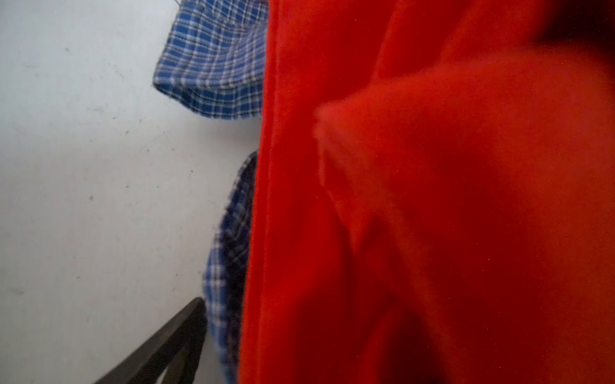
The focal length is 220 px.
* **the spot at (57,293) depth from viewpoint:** 8.9 centimeters.
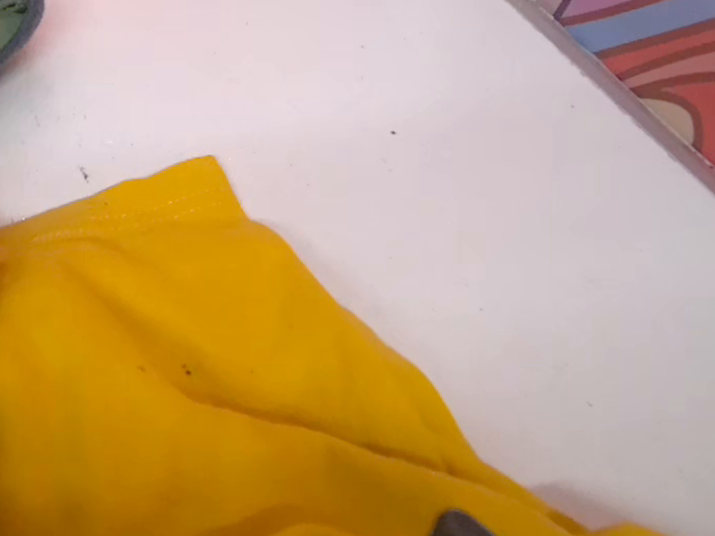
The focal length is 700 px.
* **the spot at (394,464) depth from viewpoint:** 16.7 centimeters.
